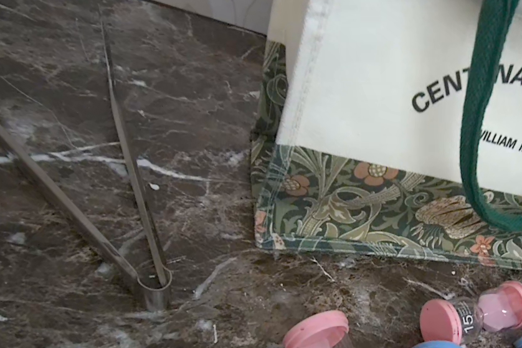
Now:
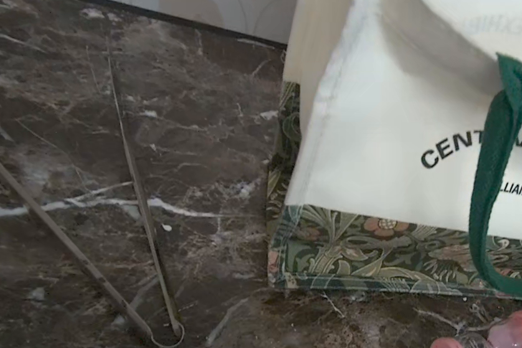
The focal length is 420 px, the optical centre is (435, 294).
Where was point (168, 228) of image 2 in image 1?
[156, 187]
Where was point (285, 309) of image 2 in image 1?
[274, 270]
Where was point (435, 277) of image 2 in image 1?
[421, 243]
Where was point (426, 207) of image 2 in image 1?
[416, 155]
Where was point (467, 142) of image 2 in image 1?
[457, 85]
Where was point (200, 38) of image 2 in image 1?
[190, 21]
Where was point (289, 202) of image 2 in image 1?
[281, 143]
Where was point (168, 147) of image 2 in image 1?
[157, 114]
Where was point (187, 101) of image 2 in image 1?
[176, 75]
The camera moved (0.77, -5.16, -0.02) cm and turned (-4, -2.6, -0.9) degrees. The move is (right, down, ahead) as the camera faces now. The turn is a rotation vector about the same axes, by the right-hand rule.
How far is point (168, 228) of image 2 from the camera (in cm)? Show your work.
Same point in image 1: (156, 187)
Lens distortion: small, but non-square pixels can throw off triangulation
Estimated depth ~ 30.6 cm
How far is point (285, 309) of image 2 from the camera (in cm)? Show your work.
Same point in image 1: (274, 270)
Lens distortion: small
With the camera's turn undone = (274, 270) rotated by (4, 2.6, 0.9) degrees = (295, 239)
Disparity in y = 239 - 309 = -70 px
Pixels from centre = 239 - 294 = -55 px
Depth = (focal length * move down - pixels from centre * move ahead) / disparity = (420 * (-5.16) - (-55) * (-0.02)) / (-70) = (-2167.2 - 1.1) / (-70) = -2168.3 / (-70) = 31.0 cm
